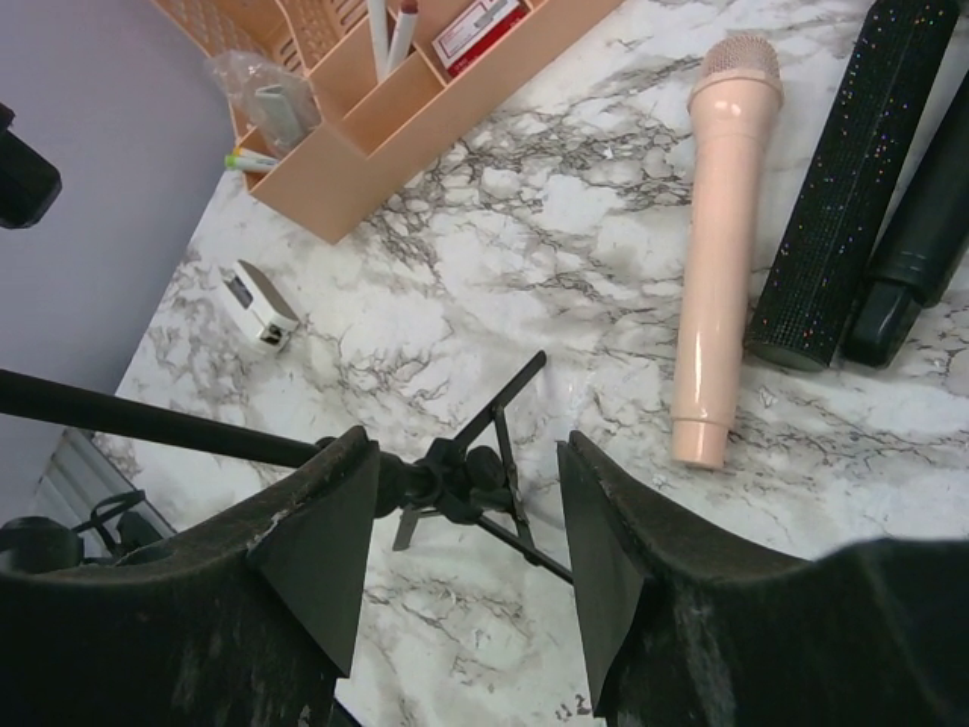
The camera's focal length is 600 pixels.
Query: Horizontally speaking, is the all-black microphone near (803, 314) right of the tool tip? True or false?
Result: true
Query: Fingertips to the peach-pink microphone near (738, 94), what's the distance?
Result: 26.4 centimetres from the fingertips.
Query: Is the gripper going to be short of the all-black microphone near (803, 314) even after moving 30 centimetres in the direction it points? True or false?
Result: false
